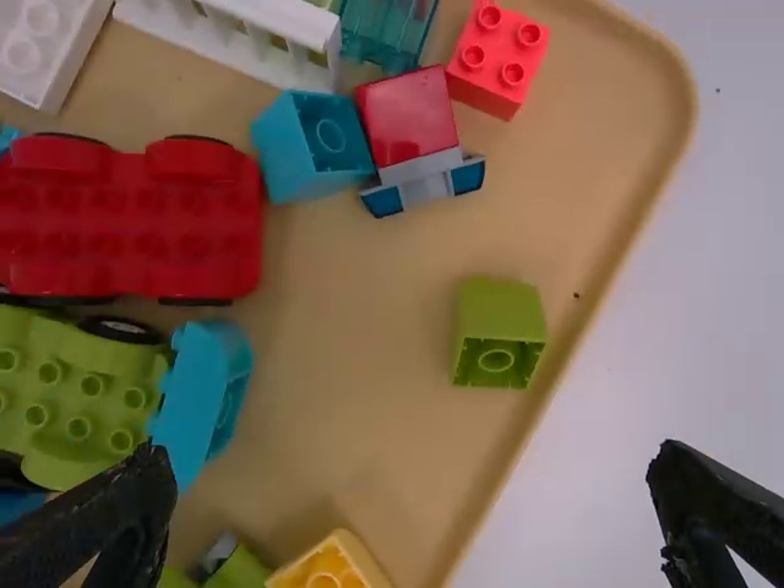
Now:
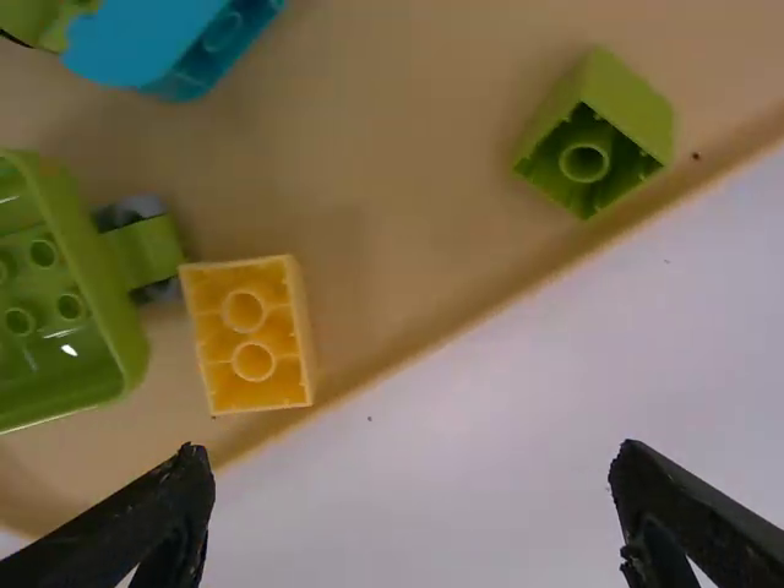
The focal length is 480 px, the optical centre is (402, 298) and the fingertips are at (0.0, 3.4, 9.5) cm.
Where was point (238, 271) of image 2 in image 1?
[306, 563]
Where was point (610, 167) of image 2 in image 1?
[515, 356]
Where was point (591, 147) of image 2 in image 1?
[496, 351]
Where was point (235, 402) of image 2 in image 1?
out of view
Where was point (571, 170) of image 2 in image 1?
[491, 366]
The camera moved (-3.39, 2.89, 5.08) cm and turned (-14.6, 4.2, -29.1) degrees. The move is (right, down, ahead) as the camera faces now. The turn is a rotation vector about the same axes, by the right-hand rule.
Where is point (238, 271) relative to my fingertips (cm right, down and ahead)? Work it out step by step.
In image 1: (306, 563)
Lens distortion: small
Corrected for the turn = (306, 563) rotated by (14.6, -4.2, 29.1) degrees = (198, 349)
Parallax in y = 349 - 271 = 78 px
Pixels from centre = 349 - 298 = 51 px
Depth = (focal length × move down - pixels from centre × move ahead) / parallax = (480 × 2.89 - 51 × 5.08) / 78 = (1387.2 - 259.08) / 78 = 1128.12 / 78 = 14.5 cm
Right of the camera = (x - centre x) × depth / focal length = (238 - 402) × 14.5 / 480 = -5.0 cm
Down from the camera = (y - centre y) × depth / focal length = (271 - 298) × 14.5 / 480 = -0.8 cm
From the fingertips = (right, down, depth) - fingertips = (-5.0, -0.8, 14.5) - (0.0, 3.4, 9.5) = (-5.0, -4.2, 5.0) cm
Would the fingertips close on that exact spot? no
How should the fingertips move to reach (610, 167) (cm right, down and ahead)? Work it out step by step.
In image 1: (515, 356)
Lens distortion: small
Corrected for the turn = (515, 356) rotated by (14.6, -4.2, 29.1) degrees = (467, 276)
Parallax in x = 467 - 610 = -143 px
Pixels from centre = 467 - 402 = 65 px
Depth = (focal length × move right - pixels from centre × move ahead) / parallax = (480 × (-3.39) - 65 × 5.08) / (-143) = (-1627.2 - 330.2) / (-143) = -1957.4 / (-143) = 13.7 cm
Right of the camera = (x - centre x) × depth / focal length = (610 - 402) × 13.7 / 480 = 5.9 cm
Down from the camera = (y - centre y) × depth / focal length = (167 - 298) × 13.7 / 480 = -3.7 cm
From the fingertips = (right, down, depth) - fingertips = (5.9, -3.7, 13.7) - (0.0, 3.4, 9.5) = (5.9, -7.1, 4.2) cm
Would the fingertips close on that exact spot? no
